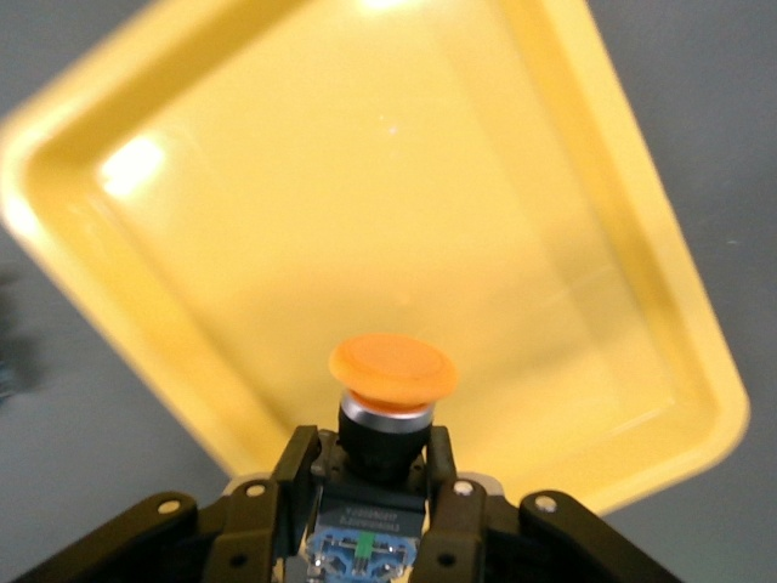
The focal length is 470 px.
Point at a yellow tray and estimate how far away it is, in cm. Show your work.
Position in the image: (260, 182)
Endpoints: (33, 255), (688, 255)
Apparent size = 688 - 33 = 655 px
True size: about 31.0 cm
Distance from the camera = focal length * true size / apparent size = 470 * 31.0 / 655 = 22.2 cm
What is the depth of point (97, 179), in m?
0.235
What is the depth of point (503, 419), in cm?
28.0
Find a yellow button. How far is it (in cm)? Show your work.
Position in the image: (395, 373)
Endpoints: (332, 372), (455, 372)
Apparent size = 455 - 332 = 123 px
True size: about 3.7 cm
Distance from the camera = focal length * true size / apparent size = 470 * 3.7 / 123 = 14.1 cm
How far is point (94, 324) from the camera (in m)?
0.267
